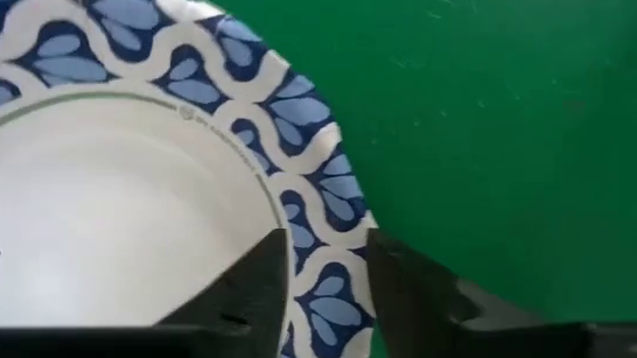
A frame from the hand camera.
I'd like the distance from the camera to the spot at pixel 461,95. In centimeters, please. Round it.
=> Close to 13 centimeters.
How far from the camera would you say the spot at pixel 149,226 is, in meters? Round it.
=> The depth is 0.13 meters.
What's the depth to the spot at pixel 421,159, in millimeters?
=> About 133 millimeters from the camera.
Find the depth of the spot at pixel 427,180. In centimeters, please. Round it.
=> Roughly 13 centimeters.
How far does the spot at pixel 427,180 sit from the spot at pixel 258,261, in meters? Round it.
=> 0.07 meters or so.
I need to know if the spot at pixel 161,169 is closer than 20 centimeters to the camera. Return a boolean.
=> True
